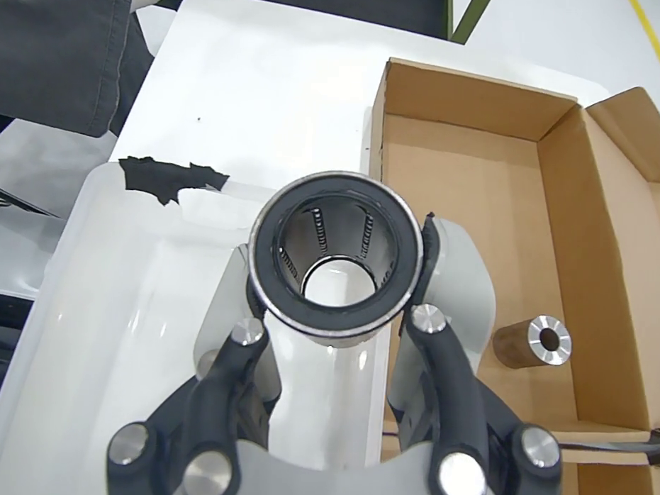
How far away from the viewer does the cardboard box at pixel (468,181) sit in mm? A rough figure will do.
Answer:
364
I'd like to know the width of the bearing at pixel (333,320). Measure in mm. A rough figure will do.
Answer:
55
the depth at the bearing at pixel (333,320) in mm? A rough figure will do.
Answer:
103
